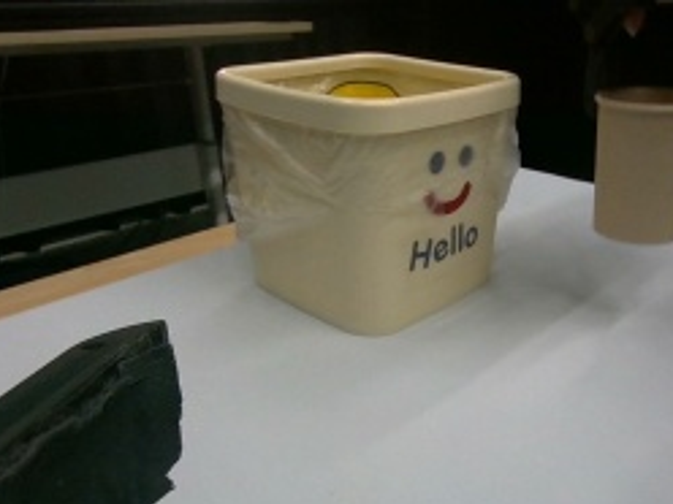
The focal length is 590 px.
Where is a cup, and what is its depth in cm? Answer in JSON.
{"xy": [655, 131], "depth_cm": 33.1}
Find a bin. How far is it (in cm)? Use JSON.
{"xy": [373, 139], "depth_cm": 31.9}
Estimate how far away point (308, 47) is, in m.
1.456
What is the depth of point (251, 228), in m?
0.403
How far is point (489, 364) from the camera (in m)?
0.359
